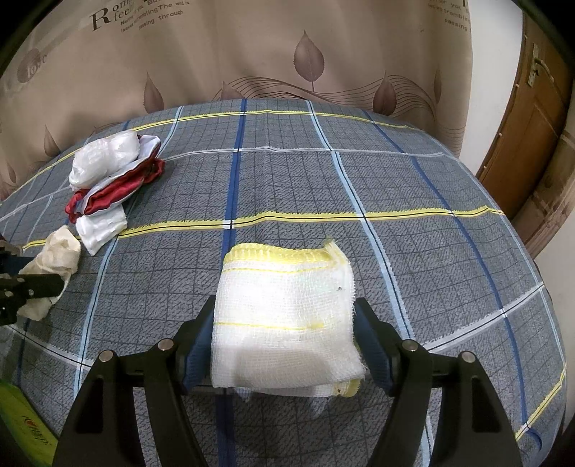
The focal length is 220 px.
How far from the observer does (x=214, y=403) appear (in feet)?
0.270

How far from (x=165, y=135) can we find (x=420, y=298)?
346 millimetres

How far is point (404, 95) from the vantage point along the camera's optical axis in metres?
0.311

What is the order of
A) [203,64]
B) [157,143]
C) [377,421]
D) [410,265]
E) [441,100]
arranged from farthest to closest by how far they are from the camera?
[441,100]
[203,64]
[157,143]
[410,265]
[377,421]

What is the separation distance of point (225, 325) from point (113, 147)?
17.4 cm

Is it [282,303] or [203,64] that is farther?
[203,64]

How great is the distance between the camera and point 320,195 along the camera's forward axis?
0.586 feet

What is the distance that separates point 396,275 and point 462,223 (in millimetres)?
110

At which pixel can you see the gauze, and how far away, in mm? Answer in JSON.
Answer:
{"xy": [288, 316], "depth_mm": 91}

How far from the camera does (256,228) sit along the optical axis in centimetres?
15.4

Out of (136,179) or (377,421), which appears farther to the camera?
(136,179)

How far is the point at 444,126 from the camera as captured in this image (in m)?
0.284

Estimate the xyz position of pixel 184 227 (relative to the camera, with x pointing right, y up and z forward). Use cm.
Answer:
(-7.5, 1.1, 15.2)

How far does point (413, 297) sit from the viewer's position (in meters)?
0.121

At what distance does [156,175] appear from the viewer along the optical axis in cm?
18.9

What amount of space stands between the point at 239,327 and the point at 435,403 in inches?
4.61

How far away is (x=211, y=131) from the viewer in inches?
9.92

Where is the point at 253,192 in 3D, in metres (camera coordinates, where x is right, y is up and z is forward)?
(-0.027, 0.042, 0.178)
